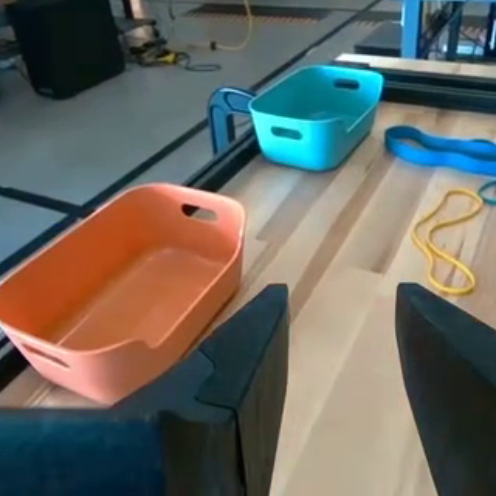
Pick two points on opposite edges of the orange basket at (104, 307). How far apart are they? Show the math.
Actual size ≈ 15.9 cm
Edge pixels: (31, 365), (239, 204)
Size in the image = √((239 − 31)² + (365 − 204)²) = 263 px
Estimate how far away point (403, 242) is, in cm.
40.4
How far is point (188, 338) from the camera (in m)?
0.309
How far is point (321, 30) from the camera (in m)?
4.180
